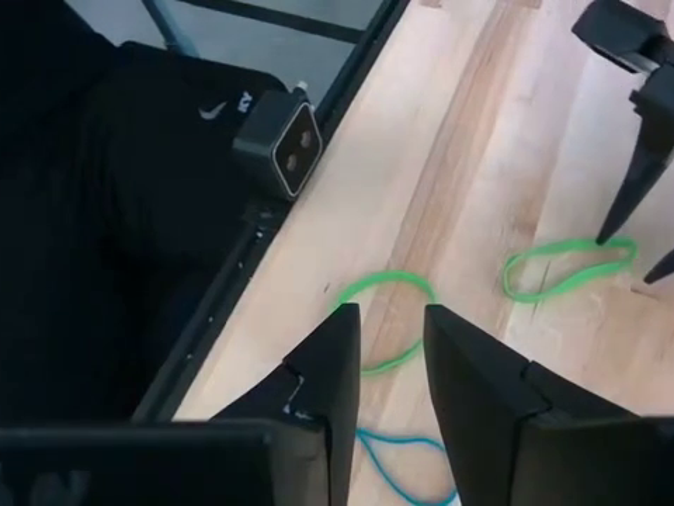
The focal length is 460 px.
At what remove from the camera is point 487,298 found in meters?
0.24

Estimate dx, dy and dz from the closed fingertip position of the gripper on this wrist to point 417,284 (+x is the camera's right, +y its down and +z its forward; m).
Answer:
(0.029, -0.001, 0.144)

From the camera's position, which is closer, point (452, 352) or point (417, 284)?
point (452, 352)

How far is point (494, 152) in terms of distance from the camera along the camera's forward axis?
0.937 ft

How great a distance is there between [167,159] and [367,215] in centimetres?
29.2

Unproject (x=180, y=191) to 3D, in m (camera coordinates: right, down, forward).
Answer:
(-0.156, -0.061, 0.465)

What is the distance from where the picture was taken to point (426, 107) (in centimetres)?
30.8

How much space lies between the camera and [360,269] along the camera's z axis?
0.26 meters

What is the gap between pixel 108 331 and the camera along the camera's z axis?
0.45 metres

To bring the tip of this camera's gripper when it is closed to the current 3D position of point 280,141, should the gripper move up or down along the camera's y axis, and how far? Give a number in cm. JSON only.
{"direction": "up", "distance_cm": 7.6}

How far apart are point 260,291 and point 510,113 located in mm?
200

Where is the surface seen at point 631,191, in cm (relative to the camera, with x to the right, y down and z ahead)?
(14.7, -3.1, 22.1)

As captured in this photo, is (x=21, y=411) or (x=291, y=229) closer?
(x=291, y=229)

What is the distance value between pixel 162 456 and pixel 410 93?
313mm

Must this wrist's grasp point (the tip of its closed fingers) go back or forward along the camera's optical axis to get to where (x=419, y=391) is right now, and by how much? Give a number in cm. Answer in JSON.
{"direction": "forward", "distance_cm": 11.9}

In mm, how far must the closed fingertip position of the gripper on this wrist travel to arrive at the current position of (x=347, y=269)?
153

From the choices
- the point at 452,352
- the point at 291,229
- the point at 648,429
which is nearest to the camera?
the point at 648,429

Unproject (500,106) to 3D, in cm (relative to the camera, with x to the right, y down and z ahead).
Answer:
(11.0, -9.9, 30.2)

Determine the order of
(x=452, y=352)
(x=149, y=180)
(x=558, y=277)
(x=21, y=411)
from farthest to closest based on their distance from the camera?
1. (x=149, y=180)
2. (x=21, y=411)
3. (x=558, y=277)
4. (x=452, y=352)

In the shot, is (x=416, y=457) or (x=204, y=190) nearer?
(x=416, y=457)

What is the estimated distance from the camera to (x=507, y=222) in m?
0.26

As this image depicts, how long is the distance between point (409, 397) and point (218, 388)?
98 millimetres

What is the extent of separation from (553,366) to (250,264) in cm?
17.3

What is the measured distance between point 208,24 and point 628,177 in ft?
4.90

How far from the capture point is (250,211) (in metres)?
0.28

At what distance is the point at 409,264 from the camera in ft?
0.85

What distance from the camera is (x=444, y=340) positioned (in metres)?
0.09
